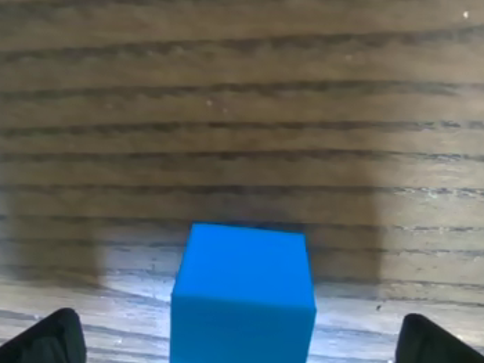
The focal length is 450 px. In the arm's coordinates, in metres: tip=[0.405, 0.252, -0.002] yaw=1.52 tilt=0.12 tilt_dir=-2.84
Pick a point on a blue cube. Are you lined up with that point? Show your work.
Blue cube: pixel (242, 308)
Where the gripper would land: (238, 335)
Offset right in the picture ≈ 0.001 m
Offset up in the picture ≈ 0.017 m
Picture right, in the arm's axes = (cos(yaw), sin(yaw)) = (cos(1.52), sin(1.52)) = (0.051, 0.999)
Picture up, in the arm's axes = (-sin(yaw), cos(yaw)) = (-0.999, 0.051)
Move = offset right × picture right + offset up × picture up = 0.001 × (0.051, 0.999) + 0.017 × (-0.999, 0.051) = (-0.017, 0.002) m
New position = tip + move = (0.405, 0.252) + (-0.017, 0.002) = (0.388, 0.254) m
Length of the move = √((-0.017)² + 0.002²) = 0.017 m
Lined up (within 0.02 m)? 0.017 < 0.02, so yes
